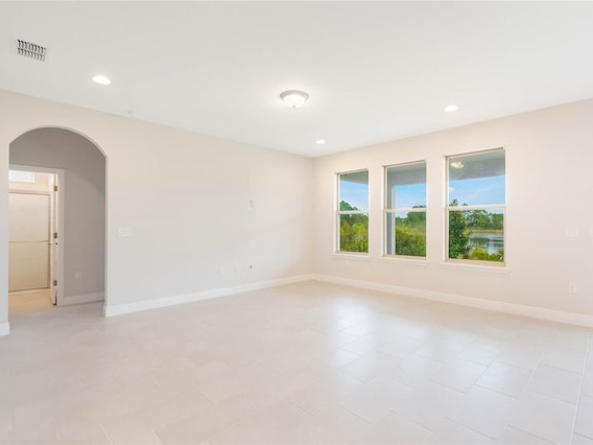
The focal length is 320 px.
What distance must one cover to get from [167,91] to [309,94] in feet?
5.32

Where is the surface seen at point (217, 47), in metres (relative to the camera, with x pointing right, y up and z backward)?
(-0.68, 1.51, -2.77)

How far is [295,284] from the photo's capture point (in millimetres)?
6556

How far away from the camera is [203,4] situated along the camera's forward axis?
7.41 ft

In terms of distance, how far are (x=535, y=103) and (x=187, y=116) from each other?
4572 millimetres

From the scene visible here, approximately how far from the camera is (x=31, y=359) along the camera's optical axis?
2.97 m

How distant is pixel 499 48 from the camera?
8.96 feet

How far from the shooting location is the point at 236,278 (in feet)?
18.9

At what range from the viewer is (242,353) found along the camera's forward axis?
10.1ft

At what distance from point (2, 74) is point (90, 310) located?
307cm

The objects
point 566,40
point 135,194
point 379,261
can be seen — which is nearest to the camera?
point 566,40

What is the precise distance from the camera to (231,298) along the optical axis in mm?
5347

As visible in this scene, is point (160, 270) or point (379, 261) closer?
point (160, 270)

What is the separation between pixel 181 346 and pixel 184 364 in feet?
1.46

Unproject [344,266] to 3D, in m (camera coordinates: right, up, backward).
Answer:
(0.98, -0.92, -6.58)

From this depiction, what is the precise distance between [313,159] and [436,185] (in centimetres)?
289

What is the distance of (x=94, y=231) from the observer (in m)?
5.30

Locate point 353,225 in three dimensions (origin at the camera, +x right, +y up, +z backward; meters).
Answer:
(1.19, -0.06, -6.66)

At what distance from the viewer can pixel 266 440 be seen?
183 cm

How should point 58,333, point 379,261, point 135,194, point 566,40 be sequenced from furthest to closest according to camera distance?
point 379,261 → point 135,194 → point 58,333 → point 566,40

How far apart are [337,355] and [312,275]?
4.20 m

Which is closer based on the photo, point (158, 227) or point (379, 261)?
point (158, 227)

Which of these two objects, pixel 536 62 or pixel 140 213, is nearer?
pixel 536 62
